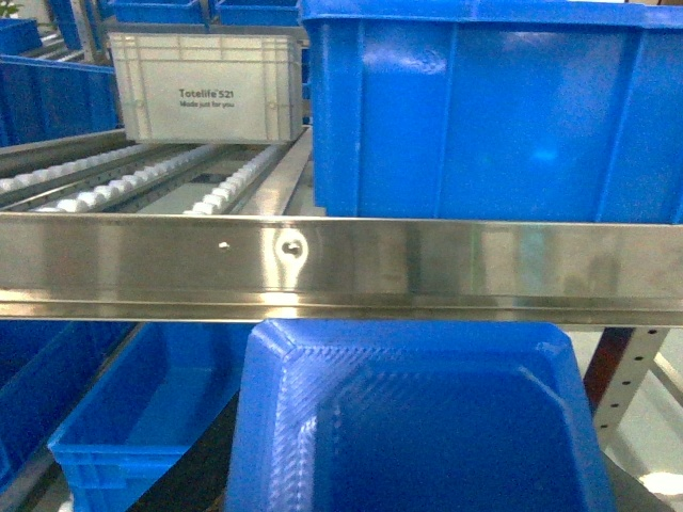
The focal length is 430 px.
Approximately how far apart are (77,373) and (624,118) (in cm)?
105.9

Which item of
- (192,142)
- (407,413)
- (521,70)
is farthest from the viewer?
(192,142)

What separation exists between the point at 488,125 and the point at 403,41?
3.43 inches

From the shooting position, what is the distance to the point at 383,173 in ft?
1.11

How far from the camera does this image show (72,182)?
27.54 inches

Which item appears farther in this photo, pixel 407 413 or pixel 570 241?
pixel 570 241

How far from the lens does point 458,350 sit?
0.250 feet

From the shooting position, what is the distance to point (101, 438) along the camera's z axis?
73.2 centimetres

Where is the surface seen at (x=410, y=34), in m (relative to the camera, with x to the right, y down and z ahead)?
(0.041, -0.163, 0.299)

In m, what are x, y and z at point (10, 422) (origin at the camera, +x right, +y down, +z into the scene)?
(-0.580, 0.264, 0.728)

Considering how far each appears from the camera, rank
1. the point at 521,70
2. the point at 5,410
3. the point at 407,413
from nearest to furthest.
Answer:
the point at 407,413, the point at 521,70, the point at 5,410

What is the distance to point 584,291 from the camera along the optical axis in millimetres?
370

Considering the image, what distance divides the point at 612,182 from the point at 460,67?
15.5 centimetres

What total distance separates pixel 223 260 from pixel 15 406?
2.173ft

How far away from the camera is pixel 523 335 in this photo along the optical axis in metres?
0.08

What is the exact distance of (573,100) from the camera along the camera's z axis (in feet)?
1.04

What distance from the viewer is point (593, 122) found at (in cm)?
32.3

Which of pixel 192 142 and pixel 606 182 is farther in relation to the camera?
pixel 192 142

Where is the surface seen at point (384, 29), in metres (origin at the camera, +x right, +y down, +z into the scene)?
(0.023, -0.166, 0.297)

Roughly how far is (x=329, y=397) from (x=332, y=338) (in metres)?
0.01

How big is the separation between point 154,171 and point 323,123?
0.46m

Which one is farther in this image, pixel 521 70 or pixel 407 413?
pixel 521 70

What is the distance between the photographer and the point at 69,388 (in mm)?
897
